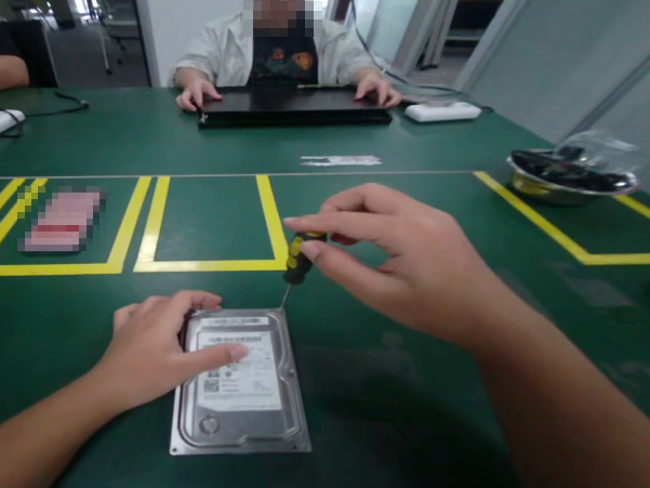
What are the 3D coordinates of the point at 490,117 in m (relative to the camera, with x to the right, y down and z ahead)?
(0.370, -0.400, 0.924)

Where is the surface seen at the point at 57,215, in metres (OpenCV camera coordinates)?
(-0.376, -0.054, 0.402)

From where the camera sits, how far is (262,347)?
30.6cm

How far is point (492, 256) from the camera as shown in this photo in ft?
1.701

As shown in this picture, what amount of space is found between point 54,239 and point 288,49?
3.387 feet

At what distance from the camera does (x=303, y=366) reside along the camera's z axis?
336mm

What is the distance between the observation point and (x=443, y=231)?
0.197m

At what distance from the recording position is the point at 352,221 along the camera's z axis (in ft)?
0.663

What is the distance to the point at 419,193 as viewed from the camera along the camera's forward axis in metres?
0.632

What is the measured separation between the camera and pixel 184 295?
295 mm

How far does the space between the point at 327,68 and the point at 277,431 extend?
120.9 centimetres

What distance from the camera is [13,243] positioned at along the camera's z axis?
0.347 metres

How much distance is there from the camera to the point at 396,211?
8.40 inches

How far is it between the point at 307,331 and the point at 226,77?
1064 mm

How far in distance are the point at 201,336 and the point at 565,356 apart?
244 millimetres

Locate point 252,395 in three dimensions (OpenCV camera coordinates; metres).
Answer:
(-0.058, 0.161, 0.275)
